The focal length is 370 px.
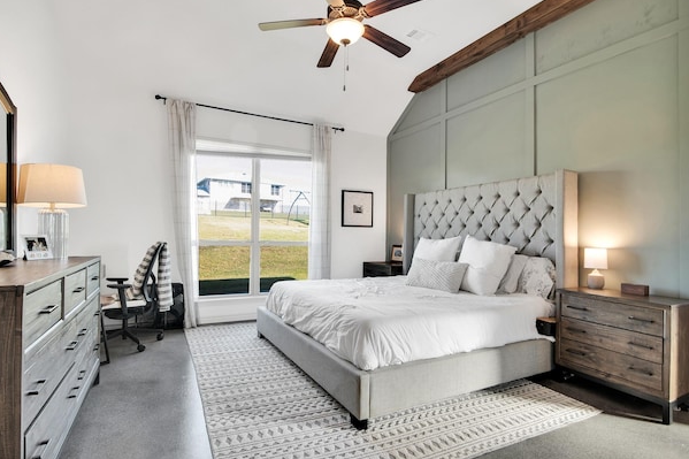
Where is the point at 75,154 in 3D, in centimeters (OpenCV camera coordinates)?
(-302, -84, 407)

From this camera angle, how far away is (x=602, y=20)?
3.16m

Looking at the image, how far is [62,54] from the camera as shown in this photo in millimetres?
3812

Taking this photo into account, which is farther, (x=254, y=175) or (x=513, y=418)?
(x=254, y=175)

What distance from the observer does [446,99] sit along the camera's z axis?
4.82m

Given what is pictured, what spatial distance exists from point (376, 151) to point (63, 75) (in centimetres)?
408

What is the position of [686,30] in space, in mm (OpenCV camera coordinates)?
(2416, -1408, 2632)

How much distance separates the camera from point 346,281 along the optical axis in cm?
405

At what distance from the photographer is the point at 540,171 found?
3.68 metres

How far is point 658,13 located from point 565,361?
274 centimetres

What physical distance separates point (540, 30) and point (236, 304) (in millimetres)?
4697

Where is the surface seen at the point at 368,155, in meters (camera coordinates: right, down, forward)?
(0.38, -1.17, 5.83)

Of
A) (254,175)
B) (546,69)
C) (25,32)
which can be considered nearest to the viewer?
(25,32)

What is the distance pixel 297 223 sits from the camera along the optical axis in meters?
5.47

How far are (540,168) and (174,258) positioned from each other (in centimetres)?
427

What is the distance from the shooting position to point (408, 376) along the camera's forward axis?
2.32m

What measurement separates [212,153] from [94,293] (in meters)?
2.70

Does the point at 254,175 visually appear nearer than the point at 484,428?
No

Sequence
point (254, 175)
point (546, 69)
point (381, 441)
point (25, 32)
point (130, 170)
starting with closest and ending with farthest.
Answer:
point (381, 441) < point (25, 32) < point (546, 69) < point (130, 170) < point (254, 175)

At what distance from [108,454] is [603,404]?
3.16 m

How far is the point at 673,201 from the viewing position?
2696 mm

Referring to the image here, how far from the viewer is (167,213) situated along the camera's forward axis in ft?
14.8
